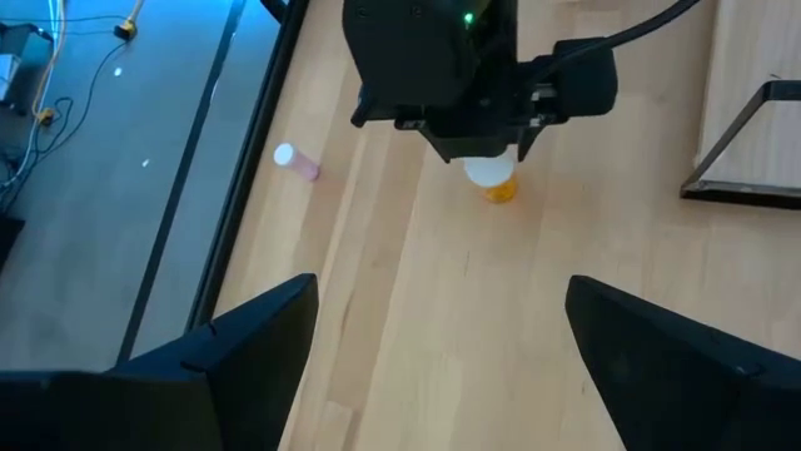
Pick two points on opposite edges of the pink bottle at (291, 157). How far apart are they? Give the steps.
Actual size ≈ 6.1 cm
Edge pixels: (274, 149), (318, 171)
Size in the image = sqrt((318 - 274)^2 + (171 - 149)^2) = 49 px
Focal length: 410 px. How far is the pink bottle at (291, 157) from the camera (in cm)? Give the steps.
Depth = focal length * actual size / size in the image = 410 * 6.1 / 49 = 51.0 cm
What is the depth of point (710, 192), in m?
0.35
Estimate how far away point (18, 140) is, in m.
2.43
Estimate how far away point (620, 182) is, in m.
0.39
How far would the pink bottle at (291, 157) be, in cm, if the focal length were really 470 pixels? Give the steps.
Depth = focal length * actual size / size in the image = 470 * 6.1 / 49 = 58.5 cm
